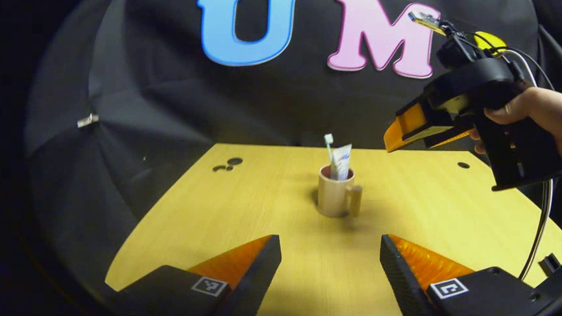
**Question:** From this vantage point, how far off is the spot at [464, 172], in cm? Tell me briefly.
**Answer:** 52.4 cm.

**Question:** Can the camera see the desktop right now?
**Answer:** yes

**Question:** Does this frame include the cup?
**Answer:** yes

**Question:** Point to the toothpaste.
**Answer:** [341, 161]

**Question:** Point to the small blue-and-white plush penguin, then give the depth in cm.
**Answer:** I don't see any small blue-and-white plush penguin in this image.

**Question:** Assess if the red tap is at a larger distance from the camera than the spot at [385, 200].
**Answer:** This image doesn't seem to have a red tap in it.

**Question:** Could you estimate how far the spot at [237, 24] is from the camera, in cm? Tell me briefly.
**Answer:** About 48.4 cm from the camera.

